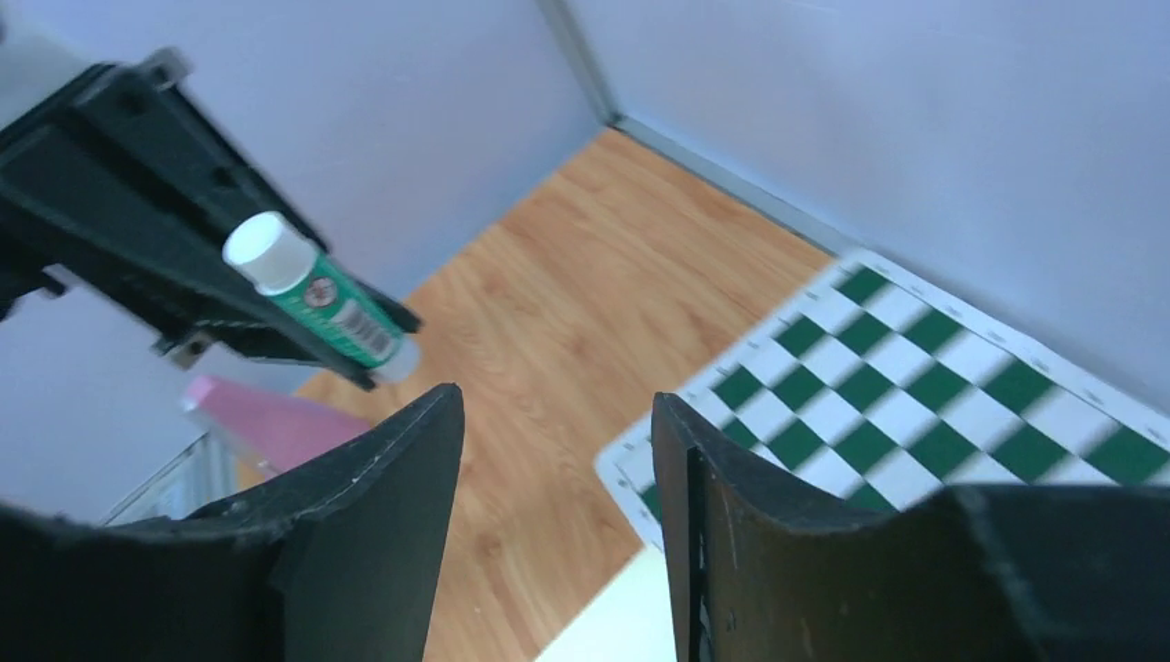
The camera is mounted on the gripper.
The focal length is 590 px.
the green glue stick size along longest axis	73 millimeters
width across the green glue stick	20 millimeters
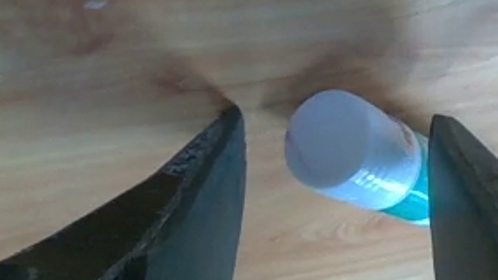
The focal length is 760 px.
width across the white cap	19 millimeters
